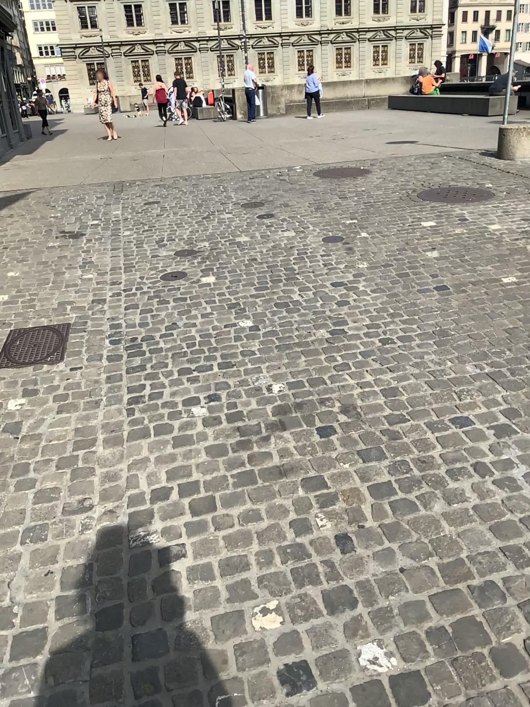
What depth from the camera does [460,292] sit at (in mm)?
3703

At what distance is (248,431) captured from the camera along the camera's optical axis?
8.34 feet

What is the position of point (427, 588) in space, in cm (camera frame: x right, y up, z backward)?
(49, -72, -175)

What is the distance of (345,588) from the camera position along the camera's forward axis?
1773mm

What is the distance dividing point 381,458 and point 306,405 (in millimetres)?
486

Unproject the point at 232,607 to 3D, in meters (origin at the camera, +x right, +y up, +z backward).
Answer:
(-0.09, -0.78, -1.75)

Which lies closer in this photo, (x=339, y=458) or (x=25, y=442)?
(x=339, y=458)

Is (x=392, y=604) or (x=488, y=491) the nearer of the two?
(x=392, y=604)

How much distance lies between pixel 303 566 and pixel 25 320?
2.62m

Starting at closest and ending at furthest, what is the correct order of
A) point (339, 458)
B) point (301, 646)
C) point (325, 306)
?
1. point (301, 646)
2. point (339, 458)
3. point (325, 306)

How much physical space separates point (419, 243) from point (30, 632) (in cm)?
384

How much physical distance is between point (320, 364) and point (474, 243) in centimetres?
223

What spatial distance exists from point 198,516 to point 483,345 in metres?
1.79

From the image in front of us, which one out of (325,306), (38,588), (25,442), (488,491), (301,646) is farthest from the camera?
(325,306)

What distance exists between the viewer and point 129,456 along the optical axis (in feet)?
8.00

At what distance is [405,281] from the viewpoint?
392 centimetres

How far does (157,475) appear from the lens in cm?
232

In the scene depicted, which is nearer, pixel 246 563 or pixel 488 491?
pixel 246 563

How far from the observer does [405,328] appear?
10.8ft

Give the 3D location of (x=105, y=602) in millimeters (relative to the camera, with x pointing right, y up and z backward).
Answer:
(-485, -783, -1795)

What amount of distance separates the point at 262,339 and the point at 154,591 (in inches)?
67.8

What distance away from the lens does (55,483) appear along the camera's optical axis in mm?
2307

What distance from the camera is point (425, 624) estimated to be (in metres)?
1.64
